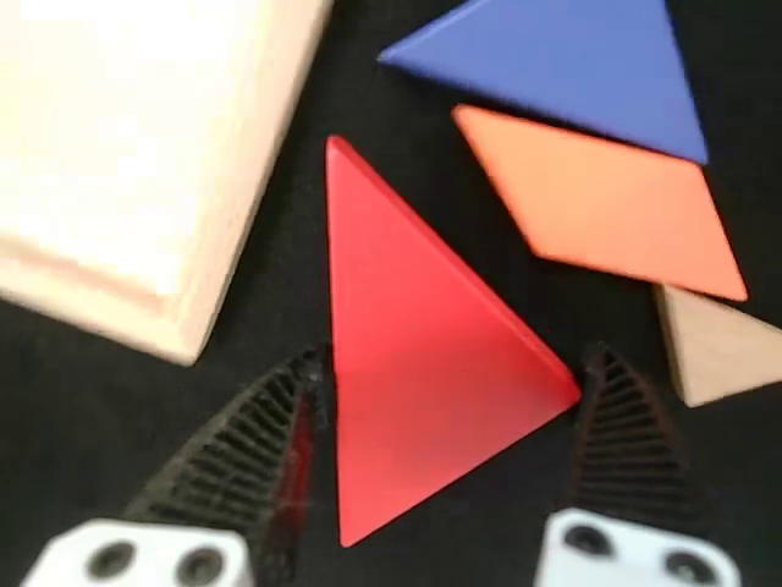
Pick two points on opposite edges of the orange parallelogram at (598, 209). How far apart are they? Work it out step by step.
Actual size ≈ 2.7 cm
Opposite edges: (584, 267), (615, 142)
Size in pixels = sqrt((615 - 584)^2 + (267 - 142)^2) = 129 px
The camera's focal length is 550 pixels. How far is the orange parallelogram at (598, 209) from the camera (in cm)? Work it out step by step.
Depth = focal length * actual size / size in pixels = 550 * 2.7 / 129 = 11.5 cm
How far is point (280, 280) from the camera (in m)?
0.131
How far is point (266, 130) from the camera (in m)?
0.115
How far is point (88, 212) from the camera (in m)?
0.123
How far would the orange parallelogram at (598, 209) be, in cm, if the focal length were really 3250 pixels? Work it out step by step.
Depth = focal length * actual size / size in pixels = 3250 * 2.7 / 129 = 68.0 cm
